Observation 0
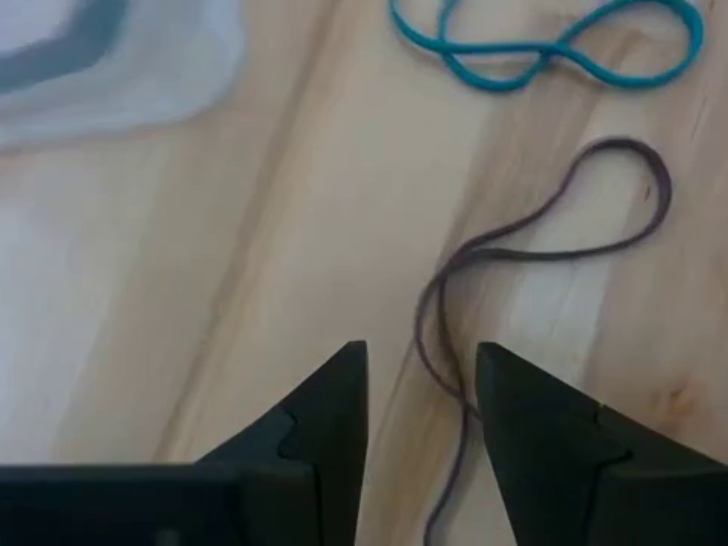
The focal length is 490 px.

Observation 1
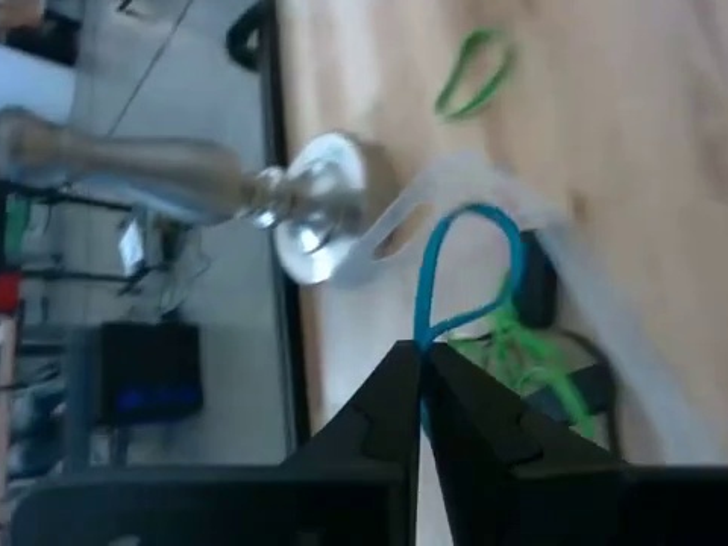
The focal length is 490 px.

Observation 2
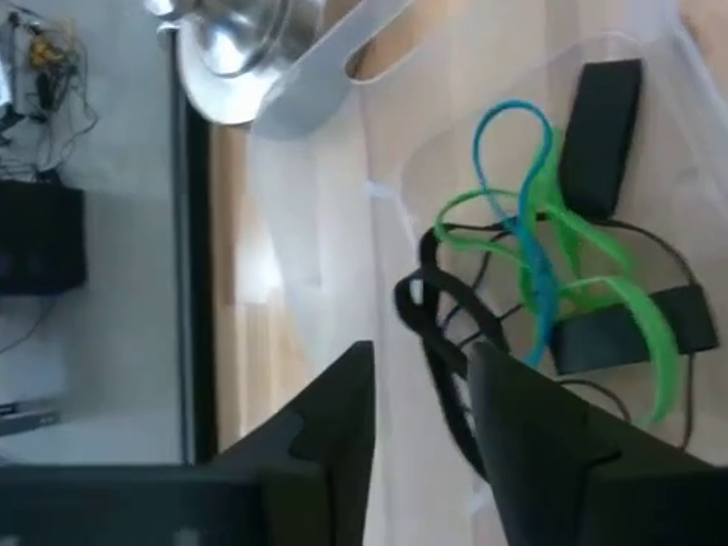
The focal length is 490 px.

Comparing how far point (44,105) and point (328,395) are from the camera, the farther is point (44,105).
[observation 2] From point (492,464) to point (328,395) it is 3 cm.
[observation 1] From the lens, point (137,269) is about 314 cm away.
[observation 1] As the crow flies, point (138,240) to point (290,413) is 306 cm.
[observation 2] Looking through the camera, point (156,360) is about 196 cm away.
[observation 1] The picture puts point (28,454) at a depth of 271 cm.
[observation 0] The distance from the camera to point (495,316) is 13 cm.
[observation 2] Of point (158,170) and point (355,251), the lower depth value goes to point (355,251).
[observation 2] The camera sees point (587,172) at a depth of 16 cm.
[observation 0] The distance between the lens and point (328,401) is 8 cm.
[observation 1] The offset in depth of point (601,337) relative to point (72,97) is -449 cm.
